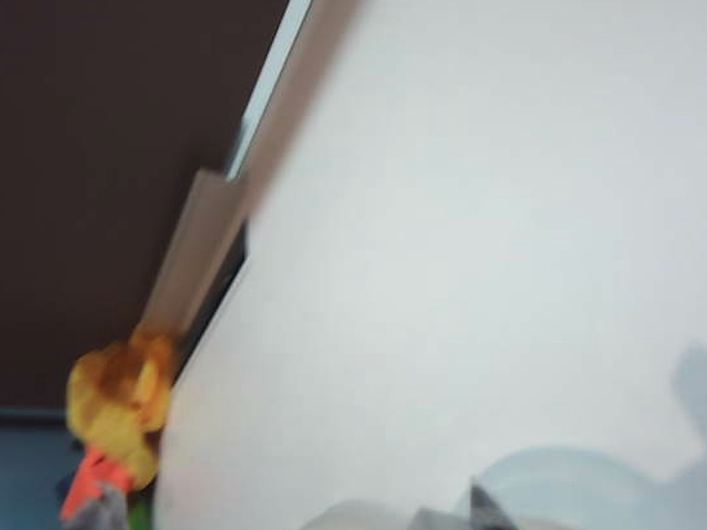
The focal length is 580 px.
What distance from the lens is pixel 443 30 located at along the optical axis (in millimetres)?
304

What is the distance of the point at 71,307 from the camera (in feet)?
2.790

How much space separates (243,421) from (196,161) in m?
0.292

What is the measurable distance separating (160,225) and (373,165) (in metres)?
0.447

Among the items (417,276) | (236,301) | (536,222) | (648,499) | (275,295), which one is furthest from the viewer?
(236,301)

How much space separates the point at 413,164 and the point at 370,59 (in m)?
0.109

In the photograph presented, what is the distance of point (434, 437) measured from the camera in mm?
258

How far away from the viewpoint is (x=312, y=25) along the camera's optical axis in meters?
0.505

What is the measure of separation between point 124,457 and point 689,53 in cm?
84.1

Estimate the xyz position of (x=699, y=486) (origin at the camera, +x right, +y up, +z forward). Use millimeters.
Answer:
(89, -57, 151)

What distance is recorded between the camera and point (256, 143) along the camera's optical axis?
621 millimetres

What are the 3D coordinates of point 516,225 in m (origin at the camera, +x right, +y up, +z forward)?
(0.064, 0.016, 0.230)

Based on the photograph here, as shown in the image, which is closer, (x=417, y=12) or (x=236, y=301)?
(x=417, y=12)

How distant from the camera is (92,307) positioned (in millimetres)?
857

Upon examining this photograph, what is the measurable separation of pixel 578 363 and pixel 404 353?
0.361 feet

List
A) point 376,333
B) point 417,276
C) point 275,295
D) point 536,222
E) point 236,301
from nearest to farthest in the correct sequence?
1. point 536,222
2. point 417,276
3. point 376,333
4. point 275,295
5. point 236,301

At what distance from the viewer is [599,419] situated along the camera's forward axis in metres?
0.182

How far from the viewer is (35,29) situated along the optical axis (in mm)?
491

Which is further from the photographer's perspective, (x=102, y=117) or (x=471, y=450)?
(x=102, y=117)

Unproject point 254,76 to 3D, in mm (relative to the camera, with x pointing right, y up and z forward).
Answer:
(-94, 180, 563)

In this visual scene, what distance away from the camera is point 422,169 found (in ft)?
0.990

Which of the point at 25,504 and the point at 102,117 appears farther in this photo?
the point at 25,504

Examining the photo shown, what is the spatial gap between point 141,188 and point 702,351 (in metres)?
0.621
